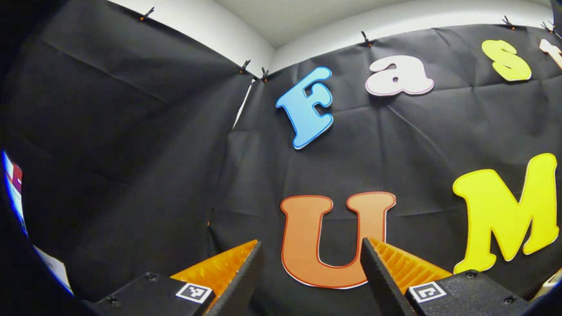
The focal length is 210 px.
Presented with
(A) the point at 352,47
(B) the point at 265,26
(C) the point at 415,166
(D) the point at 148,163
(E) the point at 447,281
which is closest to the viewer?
(E) the point at 447,281

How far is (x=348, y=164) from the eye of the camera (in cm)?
51.4

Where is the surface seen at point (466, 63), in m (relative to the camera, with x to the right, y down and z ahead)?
(0.548, -0.334, 0.358)

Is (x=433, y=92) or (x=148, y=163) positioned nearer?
(x=433, y=92)

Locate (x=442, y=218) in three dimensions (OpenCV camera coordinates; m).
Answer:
(0.326, 0.150, 0.307)

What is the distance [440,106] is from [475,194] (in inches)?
10.87

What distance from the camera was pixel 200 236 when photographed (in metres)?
0.59

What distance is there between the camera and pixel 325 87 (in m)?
0.69

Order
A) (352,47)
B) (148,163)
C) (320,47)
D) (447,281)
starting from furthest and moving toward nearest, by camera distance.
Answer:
1. (320,47)
2. (352,47)
3. (148,163)
4. (447,281)

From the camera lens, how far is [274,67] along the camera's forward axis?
1.38 metres

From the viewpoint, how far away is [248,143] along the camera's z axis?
0.74 metres

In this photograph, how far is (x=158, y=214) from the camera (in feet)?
1.79

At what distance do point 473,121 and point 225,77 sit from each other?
38.55 inches

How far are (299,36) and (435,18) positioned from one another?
1.12 m

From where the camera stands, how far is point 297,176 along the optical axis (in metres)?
0.58

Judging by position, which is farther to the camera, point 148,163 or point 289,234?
point 148,163

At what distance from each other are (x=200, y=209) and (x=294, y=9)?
64.10 inches

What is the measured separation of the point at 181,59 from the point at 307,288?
3.270 feet

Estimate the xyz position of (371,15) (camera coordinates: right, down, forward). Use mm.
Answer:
(548, -1096, 945)

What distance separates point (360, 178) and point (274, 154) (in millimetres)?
301

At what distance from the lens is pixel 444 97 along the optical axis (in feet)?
1.29

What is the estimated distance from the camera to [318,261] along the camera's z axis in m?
0.41

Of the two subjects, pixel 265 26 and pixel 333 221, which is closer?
pixel 333 221
